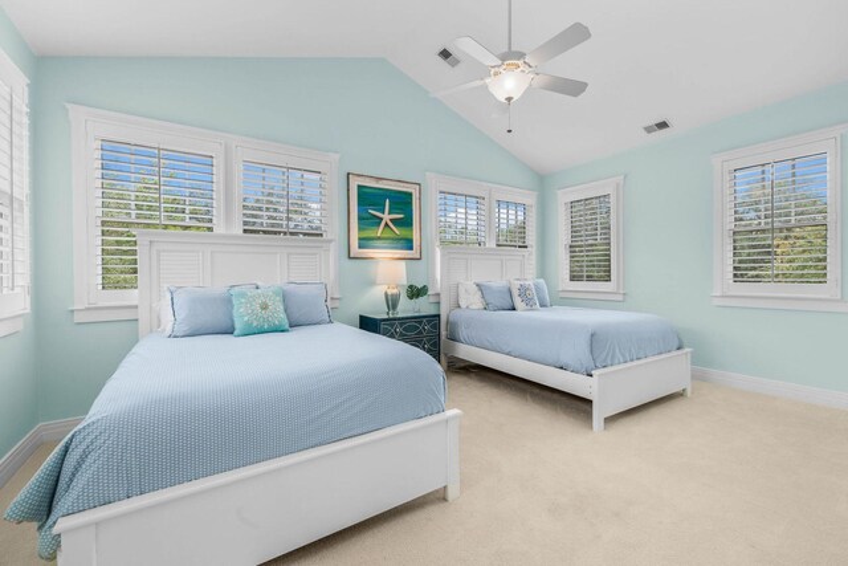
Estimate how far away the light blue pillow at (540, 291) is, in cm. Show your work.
Endpoints: (539, 278), (545, 307)
True span ≈ 36.0 cm
Apparent span = √((545 − 539)² + (307 − 278)²) = 30 px
Focal length ≈ 400 px
Depth = focal length × true span ÷ apparent span = 400 × 36.0 ÷ 30 = 480.0 cm
